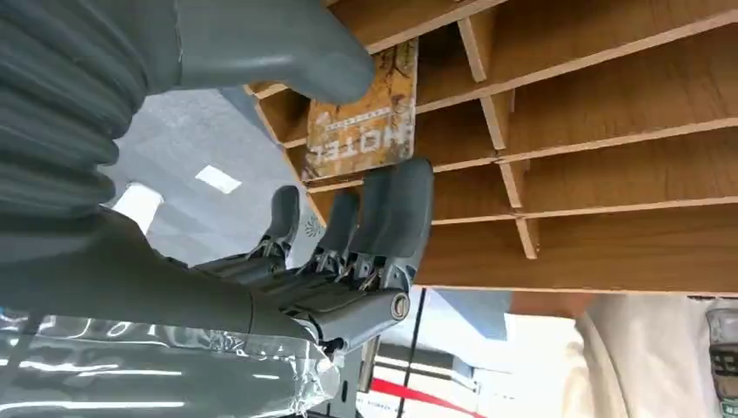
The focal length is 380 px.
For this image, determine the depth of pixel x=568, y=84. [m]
That's 0.137 m.

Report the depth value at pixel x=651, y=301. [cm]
57.6 cm, roughly.

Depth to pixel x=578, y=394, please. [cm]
It's about 52.9 cm away.

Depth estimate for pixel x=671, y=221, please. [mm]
Estimated at 147 mm.

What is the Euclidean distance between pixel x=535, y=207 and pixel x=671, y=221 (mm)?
Close to 55 mm.

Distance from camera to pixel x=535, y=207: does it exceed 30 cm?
No.

